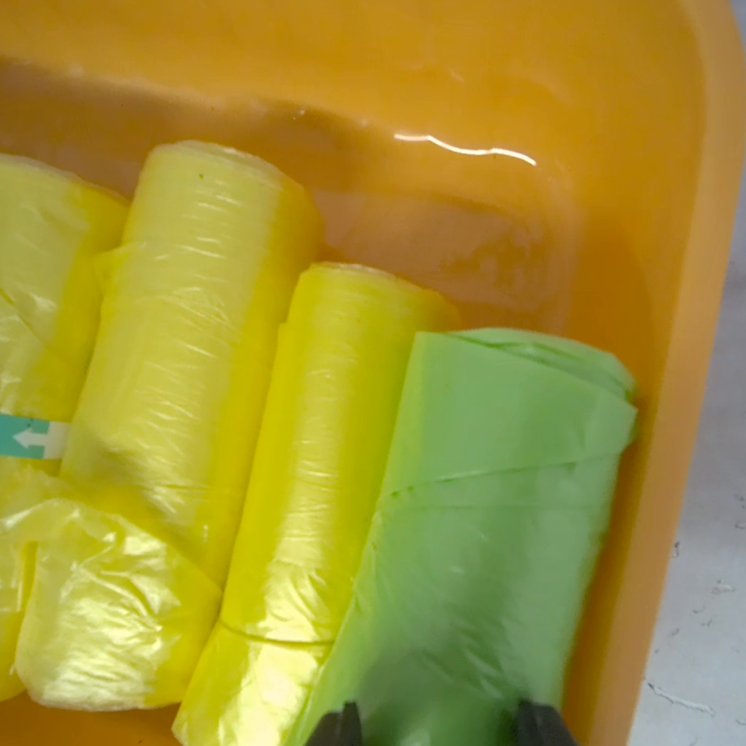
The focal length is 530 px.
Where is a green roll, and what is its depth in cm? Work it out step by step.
Location: (518, 413)
Edge pixels: (352, 600), (569, 656)
Size in pixels = sqrt((569 - 352)**2 + (656 - 600)**2) = 224 px
Physical size ~ 4.6 cm
Depth = focal length * physical size / size in pixels = 530 * 4.6 / 224 = 10.9 cm
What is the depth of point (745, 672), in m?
0.161
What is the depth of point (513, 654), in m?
0.101
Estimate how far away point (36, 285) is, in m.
0.136
